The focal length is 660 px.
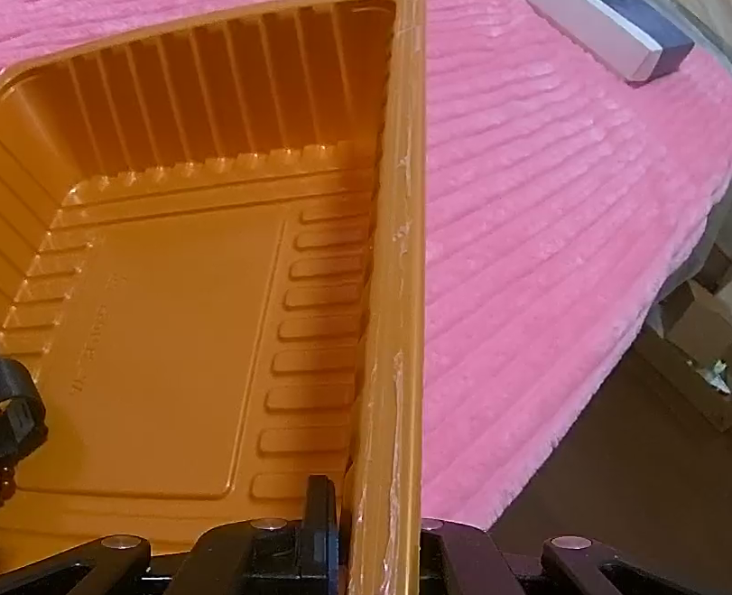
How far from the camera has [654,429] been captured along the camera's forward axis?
1174 mm

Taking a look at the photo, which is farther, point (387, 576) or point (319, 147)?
point (319, 147)

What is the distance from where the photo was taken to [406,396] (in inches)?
4.65

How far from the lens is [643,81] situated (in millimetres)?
750

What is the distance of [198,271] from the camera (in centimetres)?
25.1

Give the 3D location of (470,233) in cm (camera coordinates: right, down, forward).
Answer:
(6.2, -3.8, 40.1)

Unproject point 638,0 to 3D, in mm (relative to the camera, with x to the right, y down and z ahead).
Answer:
(399, -437, 870)

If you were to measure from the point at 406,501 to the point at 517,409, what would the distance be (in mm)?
237

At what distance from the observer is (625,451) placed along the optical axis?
1111 mm

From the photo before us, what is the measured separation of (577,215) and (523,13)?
0.35m

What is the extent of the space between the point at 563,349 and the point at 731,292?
44.41 inches

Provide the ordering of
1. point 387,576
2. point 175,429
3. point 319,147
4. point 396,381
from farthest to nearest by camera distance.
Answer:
point 319,147
point 175,429
point 396,381
point 387,576

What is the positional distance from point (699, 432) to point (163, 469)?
4.166ft

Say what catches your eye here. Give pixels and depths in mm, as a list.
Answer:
- orange plastic tray (199, 286): 245 mm

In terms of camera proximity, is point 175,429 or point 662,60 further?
point 662,60

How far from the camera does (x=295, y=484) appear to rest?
185mm

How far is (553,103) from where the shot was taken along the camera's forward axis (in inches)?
22.70

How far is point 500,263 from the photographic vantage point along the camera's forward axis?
1.297 ft
